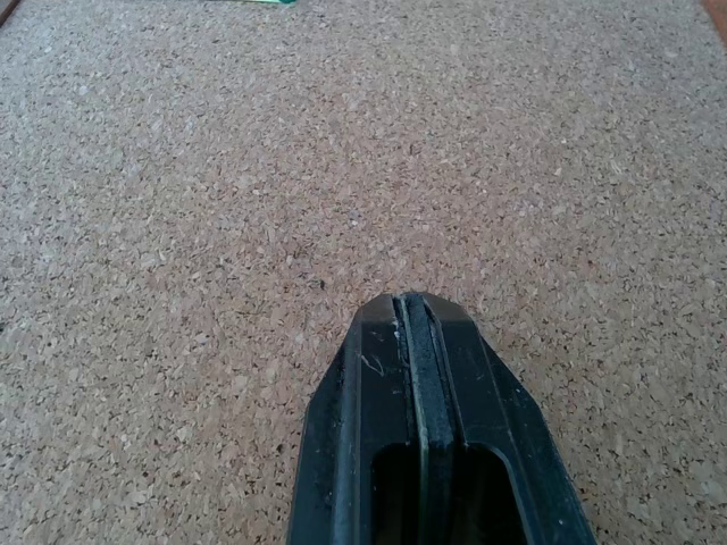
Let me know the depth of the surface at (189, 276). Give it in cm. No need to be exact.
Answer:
That's 12 centimeters.
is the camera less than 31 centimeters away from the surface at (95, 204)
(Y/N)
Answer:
Y.
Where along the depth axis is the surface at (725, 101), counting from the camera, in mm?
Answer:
Roughly 139 millimeters.
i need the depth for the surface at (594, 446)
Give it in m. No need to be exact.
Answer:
Estimated at 0.09 meters.
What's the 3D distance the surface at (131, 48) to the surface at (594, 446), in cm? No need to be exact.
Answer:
They're about 19 centimeters apart.
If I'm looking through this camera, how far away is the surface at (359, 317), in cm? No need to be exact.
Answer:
Somewhere near 9 centimeters.
